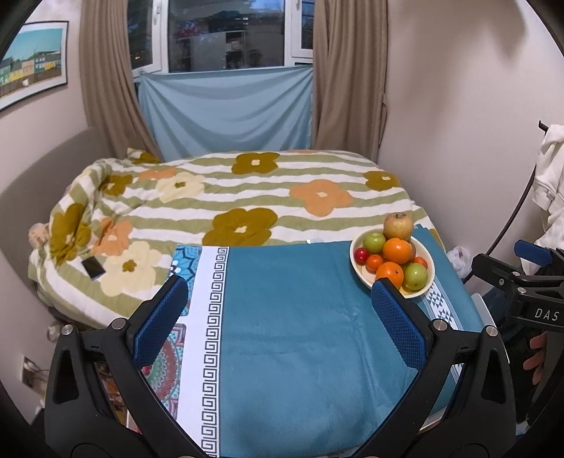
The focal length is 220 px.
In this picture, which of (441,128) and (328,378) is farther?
(441,128)

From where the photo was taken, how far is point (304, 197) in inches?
38.49

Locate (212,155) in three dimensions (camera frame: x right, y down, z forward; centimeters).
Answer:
(-43.2, -38.4, 130.0)

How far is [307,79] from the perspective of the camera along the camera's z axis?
4.456 feet

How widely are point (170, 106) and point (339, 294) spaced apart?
5.333ft

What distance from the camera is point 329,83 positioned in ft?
4.007

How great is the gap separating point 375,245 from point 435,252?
0.645ft

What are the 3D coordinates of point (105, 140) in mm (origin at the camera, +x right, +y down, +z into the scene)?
(-1364, -590, 1202)

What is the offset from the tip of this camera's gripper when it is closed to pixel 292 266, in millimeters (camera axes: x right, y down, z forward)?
(26, 70, 313)

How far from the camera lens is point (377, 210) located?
2.932 ft

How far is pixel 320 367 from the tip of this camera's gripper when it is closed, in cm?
25.2

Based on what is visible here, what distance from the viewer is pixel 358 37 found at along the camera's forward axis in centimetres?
104.5

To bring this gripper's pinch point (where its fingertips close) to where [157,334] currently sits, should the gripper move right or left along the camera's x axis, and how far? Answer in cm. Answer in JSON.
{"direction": "left", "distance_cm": 5.1}

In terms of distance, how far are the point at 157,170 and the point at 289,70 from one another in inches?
44.33

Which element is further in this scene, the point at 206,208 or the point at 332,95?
the point at 332,95

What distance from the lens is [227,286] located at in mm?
396

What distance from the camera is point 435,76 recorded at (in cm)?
75.4

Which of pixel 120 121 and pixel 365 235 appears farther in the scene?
pixel 120 121

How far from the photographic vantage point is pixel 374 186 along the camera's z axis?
1057 mm

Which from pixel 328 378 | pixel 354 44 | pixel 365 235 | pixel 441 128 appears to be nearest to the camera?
pixel 328 378

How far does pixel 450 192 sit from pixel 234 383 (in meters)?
1.170

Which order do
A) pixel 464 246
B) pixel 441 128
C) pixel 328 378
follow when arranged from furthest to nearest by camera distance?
1. pixel 441 128
2. pixel 464 246
3. pixel 328 378

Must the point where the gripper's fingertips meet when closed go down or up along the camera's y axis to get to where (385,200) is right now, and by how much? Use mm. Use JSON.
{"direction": "up", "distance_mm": 105}

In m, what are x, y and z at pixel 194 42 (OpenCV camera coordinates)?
(-0.612, -1.243, 1.088)

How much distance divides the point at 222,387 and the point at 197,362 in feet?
0.189

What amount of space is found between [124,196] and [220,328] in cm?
97.6

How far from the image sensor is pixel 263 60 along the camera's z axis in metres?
1.265
